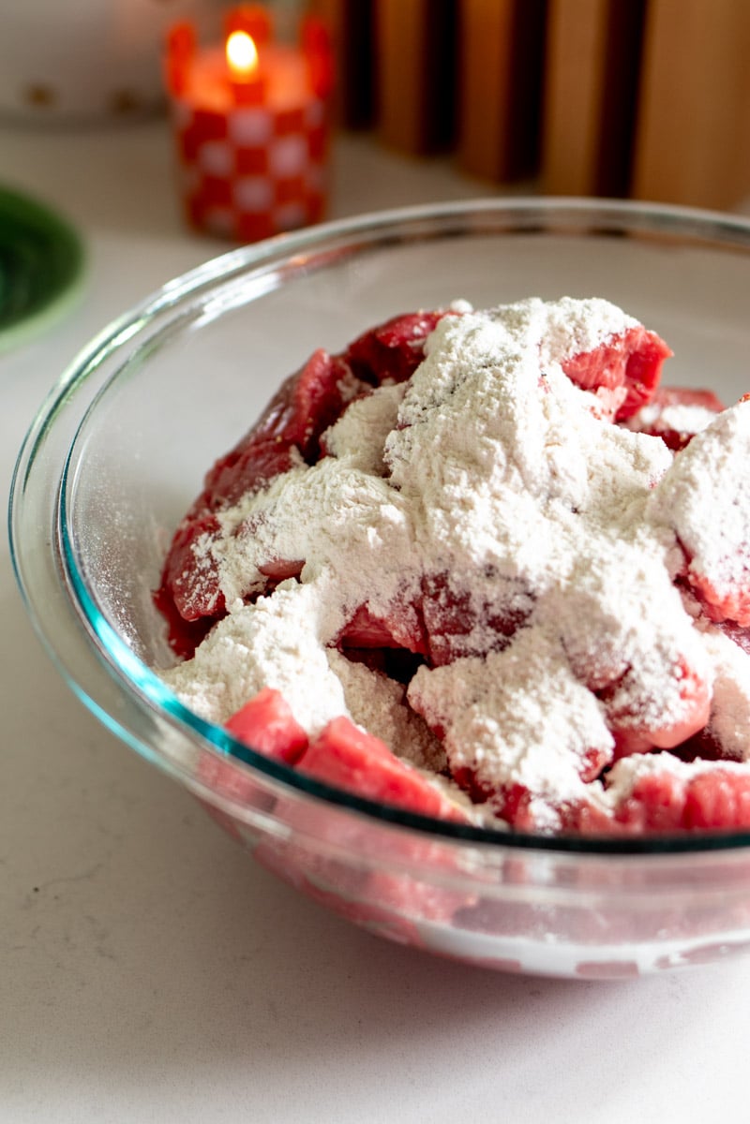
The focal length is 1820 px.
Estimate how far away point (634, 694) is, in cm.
47.8
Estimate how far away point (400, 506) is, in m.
0.517
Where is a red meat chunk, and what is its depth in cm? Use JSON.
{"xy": [371, 771], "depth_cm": 45.7}
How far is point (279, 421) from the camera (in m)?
0.578
